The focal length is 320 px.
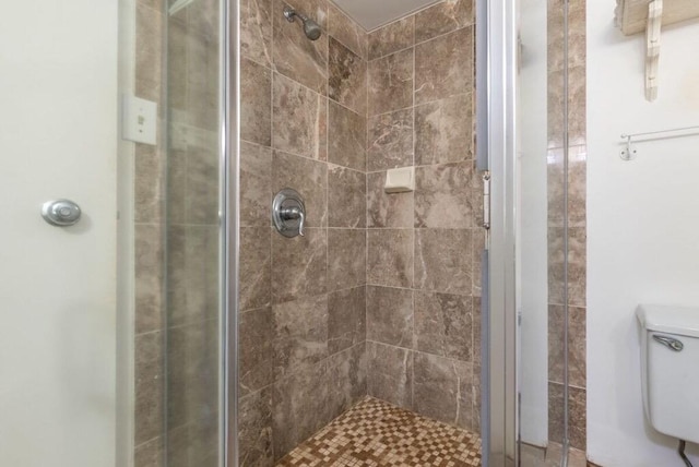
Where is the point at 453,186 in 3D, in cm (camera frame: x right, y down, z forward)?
(49, -23, 151)

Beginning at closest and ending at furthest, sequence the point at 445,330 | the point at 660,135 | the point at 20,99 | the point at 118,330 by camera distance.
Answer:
the point at 20,99
the point at 118,330
the point at 660,135
the point at 445,330

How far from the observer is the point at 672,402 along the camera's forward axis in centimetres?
99

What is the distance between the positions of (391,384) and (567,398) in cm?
80

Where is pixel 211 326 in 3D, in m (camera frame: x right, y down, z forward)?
(-0.33, 0.23, 0.77)

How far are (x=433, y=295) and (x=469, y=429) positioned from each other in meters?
0.62

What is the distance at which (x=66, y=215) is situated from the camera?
2.21ft

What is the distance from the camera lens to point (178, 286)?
2.50 feet

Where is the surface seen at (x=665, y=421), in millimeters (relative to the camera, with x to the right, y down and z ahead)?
(998, 595, 1005)

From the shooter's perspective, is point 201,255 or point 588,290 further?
point 588,290

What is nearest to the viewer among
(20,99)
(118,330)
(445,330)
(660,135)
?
(20,99)

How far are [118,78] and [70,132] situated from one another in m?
0.16

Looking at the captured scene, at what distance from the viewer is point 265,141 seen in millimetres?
1259

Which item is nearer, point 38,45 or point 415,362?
point 38,45

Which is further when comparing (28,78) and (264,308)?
(264,308)

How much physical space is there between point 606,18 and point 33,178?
6.06 ft

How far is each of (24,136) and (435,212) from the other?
1.41m

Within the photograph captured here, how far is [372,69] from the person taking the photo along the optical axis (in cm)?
177

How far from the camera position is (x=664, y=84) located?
1102 mm

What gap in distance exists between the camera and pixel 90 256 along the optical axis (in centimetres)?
71

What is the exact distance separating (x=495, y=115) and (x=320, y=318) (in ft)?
3.93

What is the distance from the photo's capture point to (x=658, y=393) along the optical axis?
102 centimetres

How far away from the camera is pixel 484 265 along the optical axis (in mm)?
568
